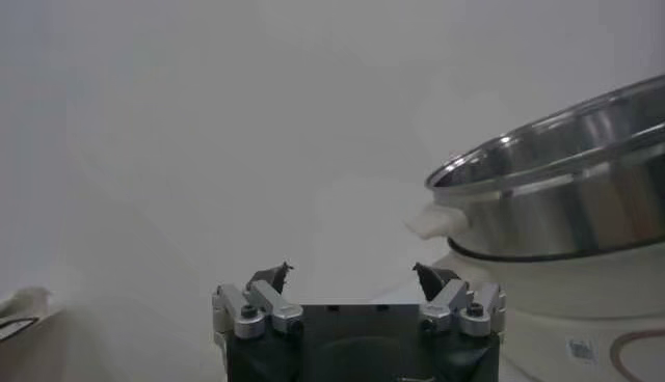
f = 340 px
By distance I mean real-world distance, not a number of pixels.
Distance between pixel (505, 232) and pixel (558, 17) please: The distance is about 24.0in.
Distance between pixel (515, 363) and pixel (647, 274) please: The distance is about 6.6in.
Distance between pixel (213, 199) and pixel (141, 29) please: The distance is about 11.9in.
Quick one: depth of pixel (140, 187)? Estimated at 22.8in.
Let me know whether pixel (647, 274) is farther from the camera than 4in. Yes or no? Yes.
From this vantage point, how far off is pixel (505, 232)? Maybe 10.7in.
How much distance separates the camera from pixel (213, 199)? Pixel (213, 199) sits about 23.5in away.
